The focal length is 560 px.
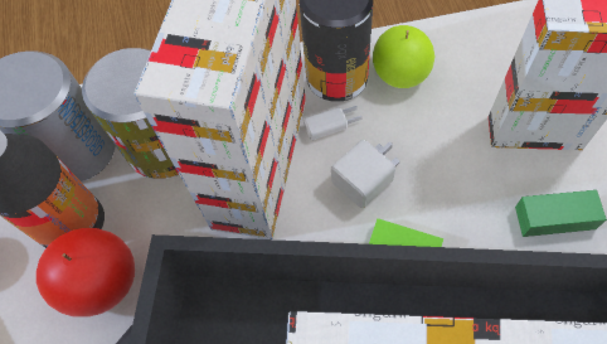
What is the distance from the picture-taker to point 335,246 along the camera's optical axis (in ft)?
1.455

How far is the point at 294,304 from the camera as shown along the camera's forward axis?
0.498 m

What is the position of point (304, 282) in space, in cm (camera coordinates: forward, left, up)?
(50.6, -0.2, -9.9)

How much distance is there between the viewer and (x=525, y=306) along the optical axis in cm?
48.1

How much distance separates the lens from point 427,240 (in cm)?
50.3

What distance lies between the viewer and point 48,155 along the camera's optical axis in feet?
1.498

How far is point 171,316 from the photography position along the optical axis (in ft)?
1.570

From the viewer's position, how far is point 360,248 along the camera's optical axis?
44.1 cm

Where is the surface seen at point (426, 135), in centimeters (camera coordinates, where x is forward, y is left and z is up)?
(57.0, -12.7, 3.8)

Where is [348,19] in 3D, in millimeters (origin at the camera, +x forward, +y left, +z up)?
(487, -39, 131)

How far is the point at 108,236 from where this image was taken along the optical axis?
485 millimetres

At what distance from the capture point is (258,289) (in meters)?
0.506
